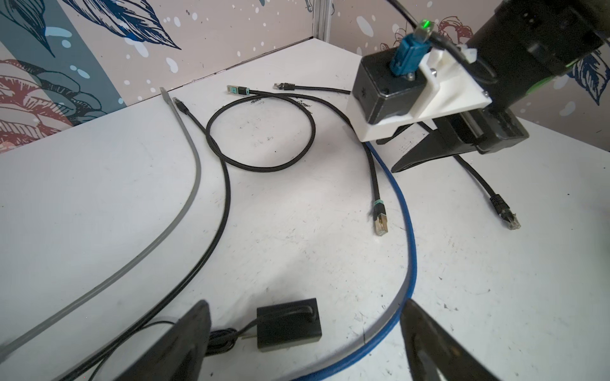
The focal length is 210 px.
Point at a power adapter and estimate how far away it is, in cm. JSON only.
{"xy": [289, 331], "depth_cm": 15.9}
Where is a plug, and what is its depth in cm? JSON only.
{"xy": [500, 207], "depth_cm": 26.8}
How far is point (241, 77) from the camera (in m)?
0.475
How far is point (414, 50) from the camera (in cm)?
12.2
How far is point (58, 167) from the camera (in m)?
0.294
